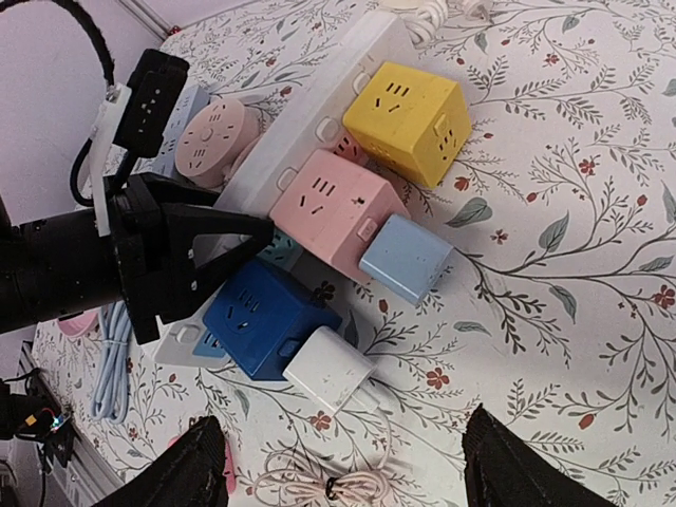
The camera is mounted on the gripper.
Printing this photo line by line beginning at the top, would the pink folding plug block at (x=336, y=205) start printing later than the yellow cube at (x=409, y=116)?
yes
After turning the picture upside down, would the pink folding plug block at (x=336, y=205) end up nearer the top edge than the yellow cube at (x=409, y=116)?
yes
